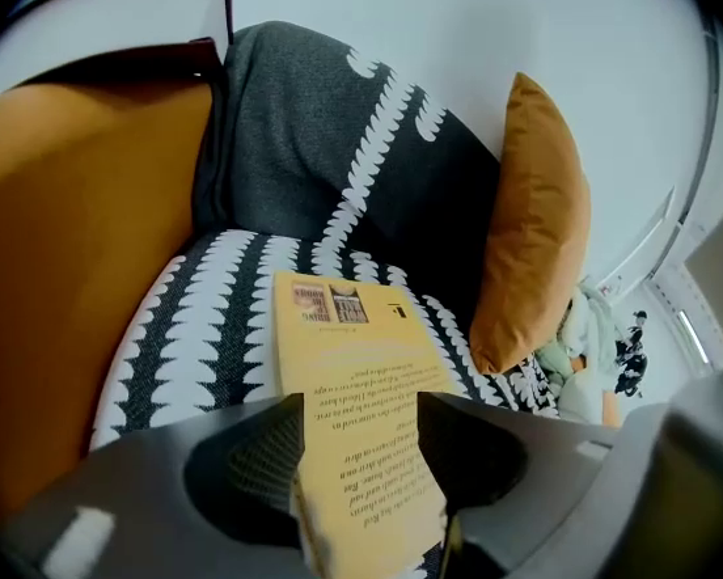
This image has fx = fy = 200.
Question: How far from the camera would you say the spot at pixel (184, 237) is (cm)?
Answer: ~20.5cm

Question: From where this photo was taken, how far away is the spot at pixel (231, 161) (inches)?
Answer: ~8.3in

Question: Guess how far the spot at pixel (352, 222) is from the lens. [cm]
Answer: ~33.5cm

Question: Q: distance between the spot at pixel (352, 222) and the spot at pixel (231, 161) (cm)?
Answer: ~20.7cm

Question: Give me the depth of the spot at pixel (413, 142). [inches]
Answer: ~10.6in

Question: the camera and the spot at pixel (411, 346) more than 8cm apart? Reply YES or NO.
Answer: YES

